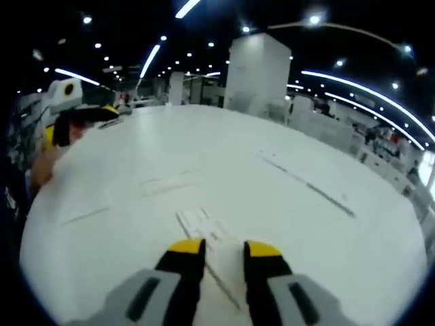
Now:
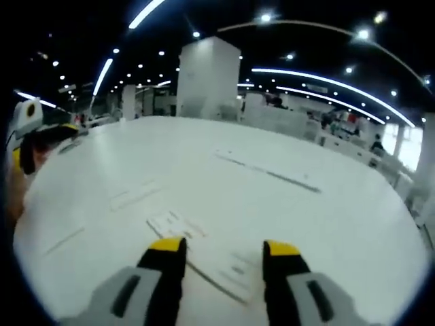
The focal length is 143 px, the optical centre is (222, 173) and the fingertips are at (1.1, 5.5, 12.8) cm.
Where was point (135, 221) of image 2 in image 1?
[164, 211]
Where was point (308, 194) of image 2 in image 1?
[342, 216]
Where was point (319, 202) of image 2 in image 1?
[350, 226]
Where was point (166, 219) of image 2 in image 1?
[196, 216]
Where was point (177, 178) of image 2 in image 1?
[215, 173]
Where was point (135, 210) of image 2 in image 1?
[166, 200]
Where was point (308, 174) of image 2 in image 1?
[346, 194]
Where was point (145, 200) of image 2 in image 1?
[177, 190]
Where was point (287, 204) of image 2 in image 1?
[319, 222]
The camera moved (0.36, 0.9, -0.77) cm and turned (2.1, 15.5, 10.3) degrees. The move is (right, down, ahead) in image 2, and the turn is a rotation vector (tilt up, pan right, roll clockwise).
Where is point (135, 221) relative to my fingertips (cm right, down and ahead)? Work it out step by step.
In image 1: (164, 211)
Lens distortion: too large to triangulate
Depth ≈ 14.0 cm
Right of the camera ≈ -10.3 cm
Down from the camera ≈ 5.7 cm
From the fingertips = (right, down, depth) − fingertips = (-10.3, 5.7, 14.0) − (1.1, 5.5, 12.8) = (-11.4, 0.2, 1.2) cm
Between the fingers? no
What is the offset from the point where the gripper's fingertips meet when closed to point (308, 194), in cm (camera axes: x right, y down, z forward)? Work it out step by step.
In image 1: (342, 216)
Lens distortion: too large to triangulate
Depth ≈ 21.2 cm
Right of the camera ≈ 14.9 cm
Down from the camera ≈ 3.7 cm
From the fingertips = (right, down, depth) − fingertips = (14.9, 3.7, 21.2) − (1.1, 5.5, 12.8) = (13.8, -1.8, 8.4) cm
Between the fingers? no
